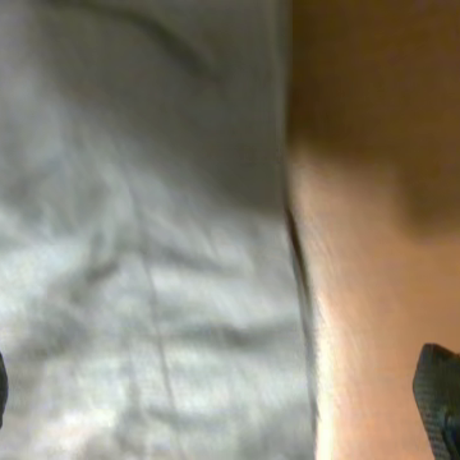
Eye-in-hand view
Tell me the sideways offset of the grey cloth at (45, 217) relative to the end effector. Something like 5.1 centimeters left.
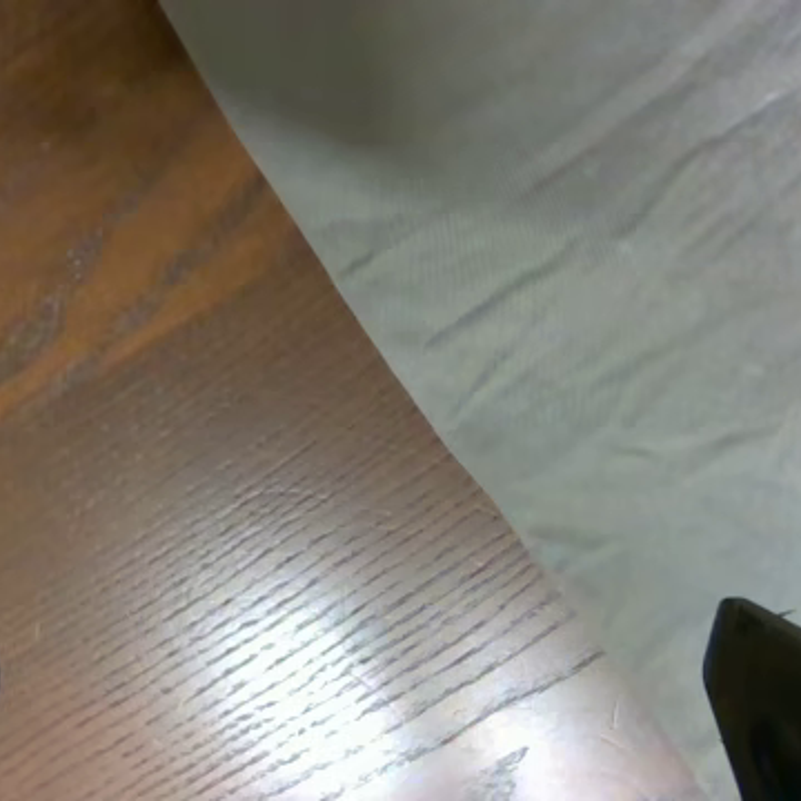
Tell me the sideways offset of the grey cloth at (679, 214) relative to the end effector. Something like 8.8 centimeters right.
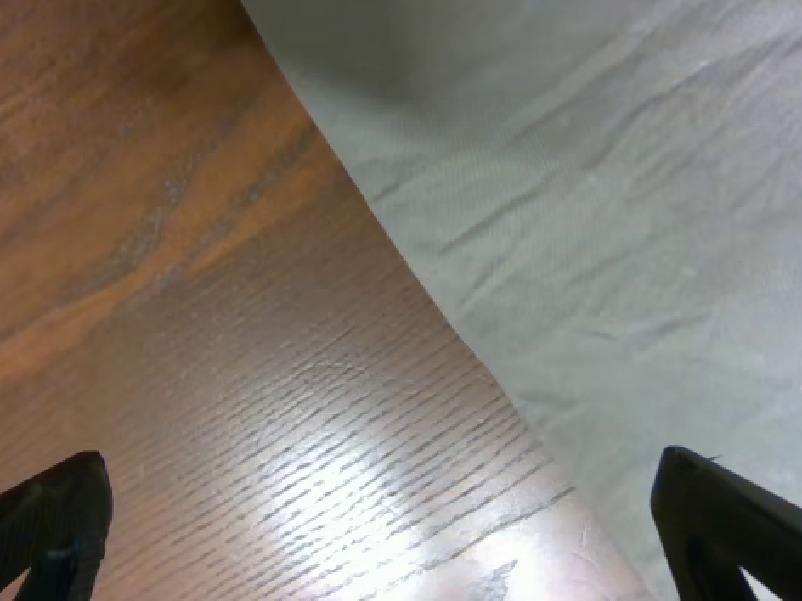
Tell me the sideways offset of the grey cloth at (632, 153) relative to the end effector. Something like 8.8 centimeters right.
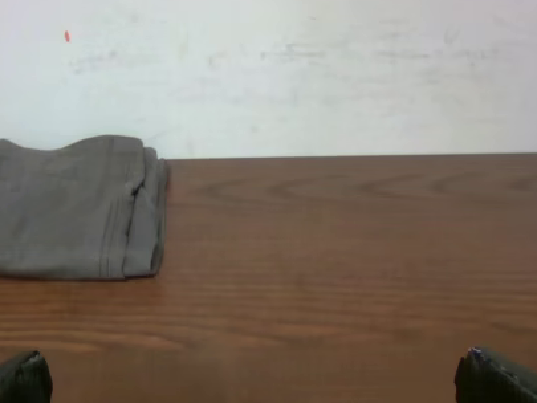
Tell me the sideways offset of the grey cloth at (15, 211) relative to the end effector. Something like 23.6 centimeters left.
